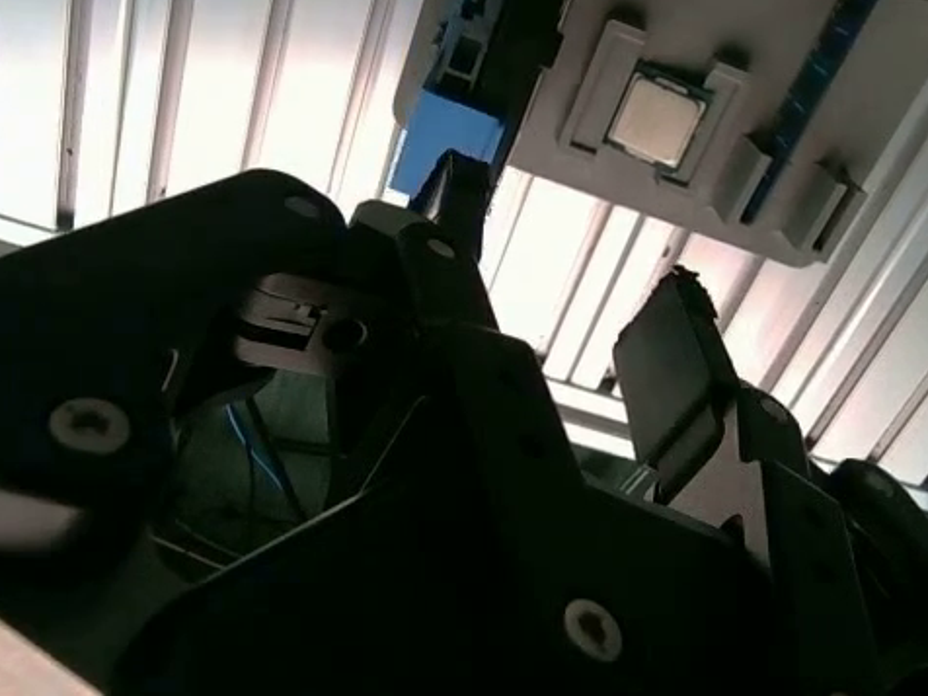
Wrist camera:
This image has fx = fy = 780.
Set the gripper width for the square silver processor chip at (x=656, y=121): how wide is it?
I'd put it at 3.3 centimeters.
